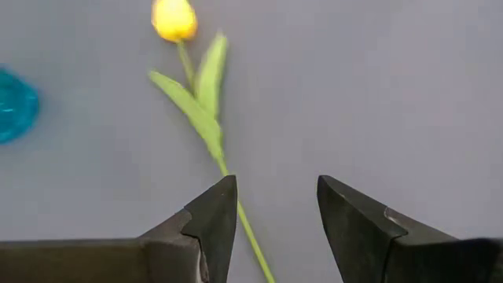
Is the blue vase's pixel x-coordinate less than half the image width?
yes
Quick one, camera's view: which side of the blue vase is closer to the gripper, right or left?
right
